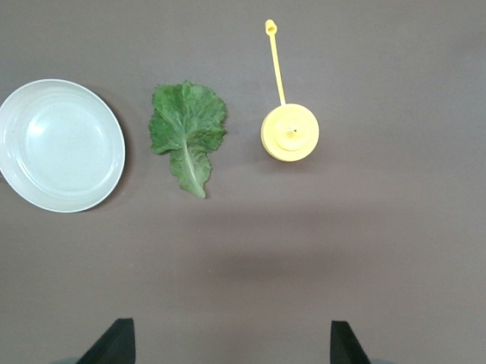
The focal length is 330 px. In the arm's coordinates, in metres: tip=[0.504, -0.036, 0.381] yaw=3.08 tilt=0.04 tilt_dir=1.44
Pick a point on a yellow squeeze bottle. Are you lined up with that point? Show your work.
Yellow squeeze bottle: at (289, 126)
Spot straight below the gripper: (249, 208)
Offset right in the picture ~ 0.046 m
Offset up in the picture ~ 0.114 m
Picture right, in the arm's axes = (cos(yaw), sin(yaw)) = (cos(3.08), sin(3.08)) = (-0.998, 0.062)
Picture up, in the arm's axes = (-sin(yaw), cos(yaw)) = (-0.062, -0.998)
Move = offset right * picture right + offset up * picture up = 0.046 * (-0.998, 0.062) + 0.114 * (-0.062, -0.998) = (-0.053, -0.111) m
New position = tip + move = (0.504, -0.036) + (-0.053, -0.111) = (0.451, -0.147) m
Distance to move = sqrt((-0.053)**2 + (-0.111)**2) = 0.123 m
Lined up (within 0.02 m)? 0.123 >= 0.02, so no
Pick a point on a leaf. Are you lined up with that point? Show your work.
Leaf: at (185, 126)
Spot straight below the gripper: (249, 208)
Offset right in the picture ~ -0.094 m
Offset up in the picture ~ 0.128 m
Picture right, in the arm's axes = (cos(yaw), sin(yaw)) = (cos(3.08), sin(3.08)) = (-0.998, 0.062)
Picture up, in the arm's axes = (-sin(yaw), cos(yaw)) = (-0.062, -0.998)
Move = offset right * picture right + offset up * picture up = -0.094 * (-0.998, 0.062) + 0.128 * (-0.062, -0.998) = (0.086, -0.134) m
New position = tip + move = (0.504, -0.036) + (0.086, -0.134) = (0.590, -0.170) m
Distance to move = sqrt(0.086**2 + (-0.134)**2) = 0.159 m
Lined up (within 0.02 m)? 0.159 >= 0.02, so no
